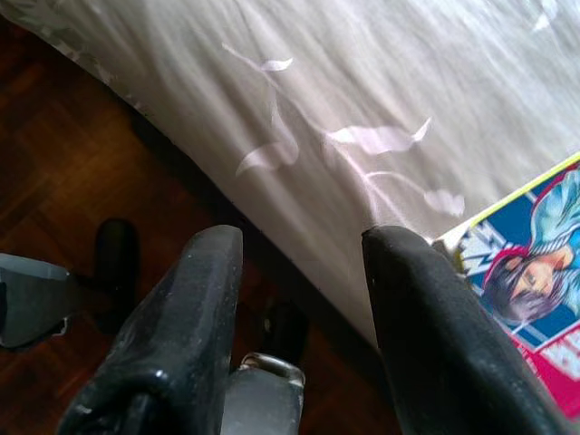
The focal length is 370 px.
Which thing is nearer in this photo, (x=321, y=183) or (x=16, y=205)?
(x=321, y=183)

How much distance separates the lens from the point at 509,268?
0.797 feet

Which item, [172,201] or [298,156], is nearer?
[298,156]

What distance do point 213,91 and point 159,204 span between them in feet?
1.70

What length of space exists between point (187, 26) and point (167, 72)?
3.6 centimetres

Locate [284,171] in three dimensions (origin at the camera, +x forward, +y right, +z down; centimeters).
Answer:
(26.4, -0.3, -3.1)

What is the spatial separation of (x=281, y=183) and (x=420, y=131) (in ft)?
0.34

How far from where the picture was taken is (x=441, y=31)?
0.26 metres

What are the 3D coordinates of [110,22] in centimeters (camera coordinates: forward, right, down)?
(27.1, -13.4, -14.5)

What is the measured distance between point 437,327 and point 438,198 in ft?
0.67

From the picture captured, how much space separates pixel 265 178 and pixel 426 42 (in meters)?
0.15

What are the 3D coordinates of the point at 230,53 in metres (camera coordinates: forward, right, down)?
(0.254, -0.040, -0.113)

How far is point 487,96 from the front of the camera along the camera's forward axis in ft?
0.83

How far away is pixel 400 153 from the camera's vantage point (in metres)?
0.25

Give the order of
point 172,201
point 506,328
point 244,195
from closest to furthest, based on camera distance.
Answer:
point 506,328 < point 244,195 < point 172,201

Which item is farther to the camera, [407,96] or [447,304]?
[407,96]

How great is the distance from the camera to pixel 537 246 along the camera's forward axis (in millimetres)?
243

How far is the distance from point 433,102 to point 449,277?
0.22 m

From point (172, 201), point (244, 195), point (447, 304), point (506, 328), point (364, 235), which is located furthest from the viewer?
point (172, 201)

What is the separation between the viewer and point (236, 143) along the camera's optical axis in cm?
26.9

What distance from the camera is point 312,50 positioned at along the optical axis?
252mm

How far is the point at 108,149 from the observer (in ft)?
2.43

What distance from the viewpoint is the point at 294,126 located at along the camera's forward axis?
254 millimetres
